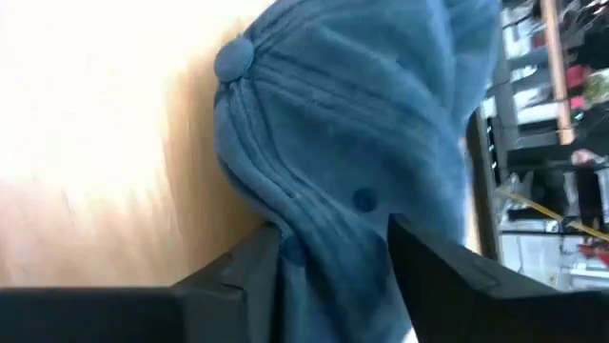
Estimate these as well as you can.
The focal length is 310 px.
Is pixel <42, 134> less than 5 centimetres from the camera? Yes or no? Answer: no
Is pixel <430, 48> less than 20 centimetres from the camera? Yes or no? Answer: yes
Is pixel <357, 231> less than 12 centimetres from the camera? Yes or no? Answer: yes
